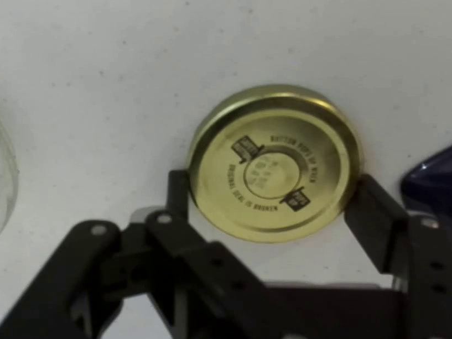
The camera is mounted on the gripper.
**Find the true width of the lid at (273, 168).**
In reality, the lid at (273, 168) is 6.4 cm wide.

